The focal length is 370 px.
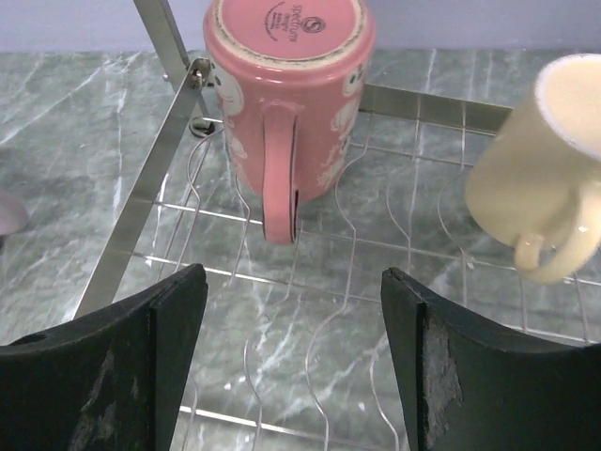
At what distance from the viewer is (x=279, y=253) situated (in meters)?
0.301

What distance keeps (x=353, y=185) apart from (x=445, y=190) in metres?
0.082

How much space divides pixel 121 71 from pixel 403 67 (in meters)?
0.302

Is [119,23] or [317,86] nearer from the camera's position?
[317,86]

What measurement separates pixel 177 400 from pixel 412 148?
299 millimetres

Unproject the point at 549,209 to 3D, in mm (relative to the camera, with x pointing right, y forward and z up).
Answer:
(136, 205, 8)

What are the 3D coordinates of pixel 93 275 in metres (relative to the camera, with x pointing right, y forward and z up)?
(-0.126, 0.216, -0.031)

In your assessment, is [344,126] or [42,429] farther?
[344,126]

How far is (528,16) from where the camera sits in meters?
0.386

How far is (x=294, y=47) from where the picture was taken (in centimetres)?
17.6

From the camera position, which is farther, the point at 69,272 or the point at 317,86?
the point at 69,272

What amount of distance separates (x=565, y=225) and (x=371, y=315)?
14.0 cm

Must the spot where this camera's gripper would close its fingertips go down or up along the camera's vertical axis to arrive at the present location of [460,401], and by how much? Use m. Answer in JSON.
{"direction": "down", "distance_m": 0.019}

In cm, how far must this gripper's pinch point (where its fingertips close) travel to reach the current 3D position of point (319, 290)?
14.3

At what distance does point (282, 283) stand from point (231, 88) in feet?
0.515

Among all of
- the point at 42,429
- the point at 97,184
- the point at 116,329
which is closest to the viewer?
the point at 42,429

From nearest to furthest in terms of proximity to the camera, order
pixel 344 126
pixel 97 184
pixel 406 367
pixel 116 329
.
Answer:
pixel 116 329, pixel 406 367, pixel 344 126, pixel 97 184

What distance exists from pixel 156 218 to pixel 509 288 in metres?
0.295

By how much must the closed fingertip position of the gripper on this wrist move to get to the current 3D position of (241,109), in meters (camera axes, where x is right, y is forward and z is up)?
(-0.031, 0.041, 0.075)

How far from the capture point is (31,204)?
12.55 inches

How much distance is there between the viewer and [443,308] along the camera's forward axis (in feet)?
0.306

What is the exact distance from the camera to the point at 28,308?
0.279 m

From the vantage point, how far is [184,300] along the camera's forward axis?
0.406 feet

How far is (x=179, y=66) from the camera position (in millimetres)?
282

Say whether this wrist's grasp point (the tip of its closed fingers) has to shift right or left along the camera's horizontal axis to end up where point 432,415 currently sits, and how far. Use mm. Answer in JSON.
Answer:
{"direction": "right", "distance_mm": 34}

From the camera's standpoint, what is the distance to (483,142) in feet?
1.155

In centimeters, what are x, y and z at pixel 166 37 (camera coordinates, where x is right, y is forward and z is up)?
(-9.9, 25.8, 13.1)
